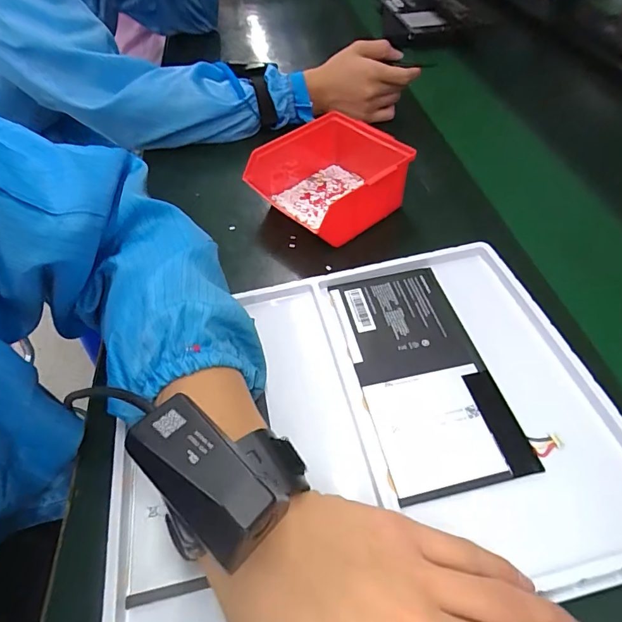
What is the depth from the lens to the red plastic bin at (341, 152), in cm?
44.1
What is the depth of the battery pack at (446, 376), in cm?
30.5
